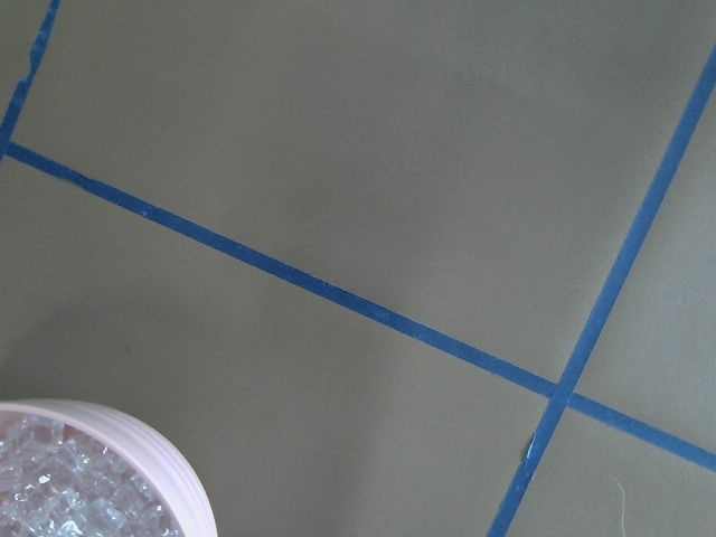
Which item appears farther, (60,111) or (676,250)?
(60,111)

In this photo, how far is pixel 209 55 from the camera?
33.5cm

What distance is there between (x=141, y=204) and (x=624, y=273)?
1.013 ft

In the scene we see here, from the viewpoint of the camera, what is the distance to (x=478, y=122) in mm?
321

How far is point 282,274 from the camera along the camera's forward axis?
0.33m

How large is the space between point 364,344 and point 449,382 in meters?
0.06

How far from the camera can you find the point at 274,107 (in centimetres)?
33.2

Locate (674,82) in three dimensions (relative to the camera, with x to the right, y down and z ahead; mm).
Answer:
(189, -111, 310)

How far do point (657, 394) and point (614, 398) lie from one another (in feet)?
0.08

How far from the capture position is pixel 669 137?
310 mm

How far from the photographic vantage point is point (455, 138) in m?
0.32

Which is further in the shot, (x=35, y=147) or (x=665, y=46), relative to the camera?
(x=35, y=147)

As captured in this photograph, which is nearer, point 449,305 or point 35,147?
point 449,305

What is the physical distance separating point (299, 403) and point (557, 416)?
0.16 m

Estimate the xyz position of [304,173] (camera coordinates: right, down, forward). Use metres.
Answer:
(-0.035, -0.059, 0.330)

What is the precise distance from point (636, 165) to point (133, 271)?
32.4cm

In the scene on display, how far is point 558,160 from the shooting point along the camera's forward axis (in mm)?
316

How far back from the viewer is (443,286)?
32.4cm

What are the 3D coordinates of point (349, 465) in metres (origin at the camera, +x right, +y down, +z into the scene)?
(-0.006, 0.127, 0.330)

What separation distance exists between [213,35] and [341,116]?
100 millimetres

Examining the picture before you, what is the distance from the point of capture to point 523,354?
1.049 feet
